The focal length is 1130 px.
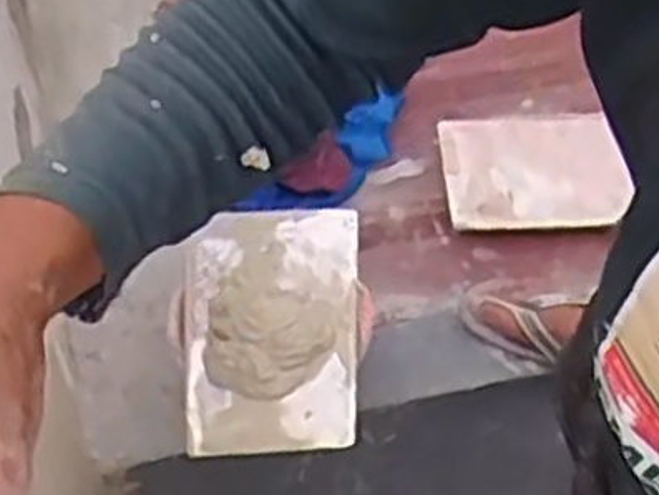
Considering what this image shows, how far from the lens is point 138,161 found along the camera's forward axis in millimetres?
430

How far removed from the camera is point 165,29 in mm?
463

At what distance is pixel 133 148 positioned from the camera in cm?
43.1

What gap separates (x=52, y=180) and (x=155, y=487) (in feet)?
3.747

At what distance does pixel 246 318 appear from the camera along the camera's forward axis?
1.302 meters

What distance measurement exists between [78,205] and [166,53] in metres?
0.078

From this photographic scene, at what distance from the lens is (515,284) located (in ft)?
5.109

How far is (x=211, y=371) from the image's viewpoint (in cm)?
127.4

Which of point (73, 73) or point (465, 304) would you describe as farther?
point (73, 73)

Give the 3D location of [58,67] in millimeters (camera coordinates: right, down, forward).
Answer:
(-429, -286, 1843)

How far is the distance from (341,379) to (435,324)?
0.342 m

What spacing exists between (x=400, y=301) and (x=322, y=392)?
39.0 cm

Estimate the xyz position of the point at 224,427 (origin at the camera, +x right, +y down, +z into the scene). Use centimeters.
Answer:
(-11.4, 19.7, 125.1)

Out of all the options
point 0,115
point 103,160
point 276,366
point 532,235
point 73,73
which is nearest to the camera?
point 103,160

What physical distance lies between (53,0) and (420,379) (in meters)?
0.895

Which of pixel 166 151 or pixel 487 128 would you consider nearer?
pixel 166 151

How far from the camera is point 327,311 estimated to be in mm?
1346

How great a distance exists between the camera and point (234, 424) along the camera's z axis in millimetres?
1254

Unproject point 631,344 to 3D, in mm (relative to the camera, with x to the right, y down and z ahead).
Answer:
(111, 36, 412)

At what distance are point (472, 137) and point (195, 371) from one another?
602 mm

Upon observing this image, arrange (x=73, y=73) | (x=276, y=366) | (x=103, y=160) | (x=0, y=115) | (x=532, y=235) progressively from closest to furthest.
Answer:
(x=103, y=160), (x=276, y=366), (x=0, y=115), (x=532, y=235), (x=73, y=73)

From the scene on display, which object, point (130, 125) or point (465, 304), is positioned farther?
point (465, 304)

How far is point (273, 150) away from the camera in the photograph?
483mm
